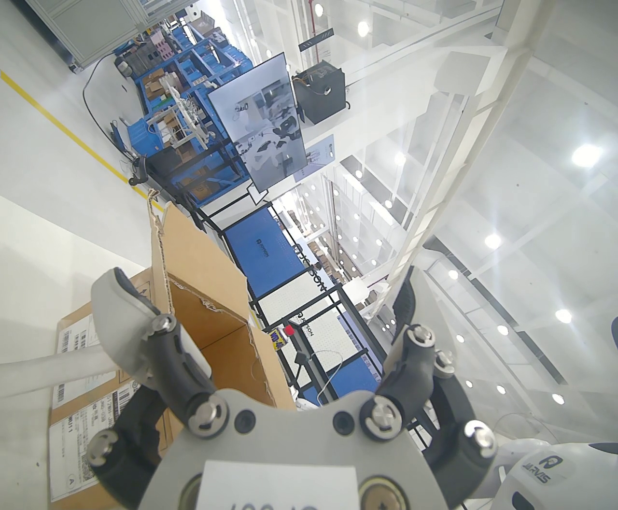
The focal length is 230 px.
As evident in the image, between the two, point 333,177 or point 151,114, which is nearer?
point 151,114

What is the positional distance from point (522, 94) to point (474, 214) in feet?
6.064

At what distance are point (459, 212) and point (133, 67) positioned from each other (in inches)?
272.40

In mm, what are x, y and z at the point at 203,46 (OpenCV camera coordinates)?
(-1918, -4484, 4561)

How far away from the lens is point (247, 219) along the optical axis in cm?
443.5

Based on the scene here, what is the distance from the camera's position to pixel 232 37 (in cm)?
541.0

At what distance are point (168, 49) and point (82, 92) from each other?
3.873 metres

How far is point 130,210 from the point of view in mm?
1839

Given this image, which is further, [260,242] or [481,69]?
[260,242]

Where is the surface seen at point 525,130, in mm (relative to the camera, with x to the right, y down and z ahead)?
(2469, -1384, 2264)

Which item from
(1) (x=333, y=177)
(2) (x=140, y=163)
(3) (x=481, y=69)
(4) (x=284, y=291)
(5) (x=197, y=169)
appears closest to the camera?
(3) (x=481, y=69)

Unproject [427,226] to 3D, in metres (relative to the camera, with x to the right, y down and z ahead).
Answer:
(2.453, -0.610, 4.232)

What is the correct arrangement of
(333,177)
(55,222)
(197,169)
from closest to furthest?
1. (55,222)
2. (197,169)
3. (333,177)

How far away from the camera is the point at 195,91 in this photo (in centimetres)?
386.6

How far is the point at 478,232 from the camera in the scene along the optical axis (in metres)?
3.694

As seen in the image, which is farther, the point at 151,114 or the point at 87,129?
the point at 151,114

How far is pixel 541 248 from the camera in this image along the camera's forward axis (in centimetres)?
274.8

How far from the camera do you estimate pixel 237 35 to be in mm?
5373

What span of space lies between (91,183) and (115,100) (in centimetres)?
228.2

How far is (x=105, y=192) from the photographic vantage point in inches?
64.81

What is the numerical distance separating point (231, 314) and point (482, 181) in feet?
13.322

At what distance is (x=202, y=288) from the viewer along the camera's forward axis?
0.375 meters

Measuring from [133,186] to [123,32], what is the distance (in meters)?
1.561
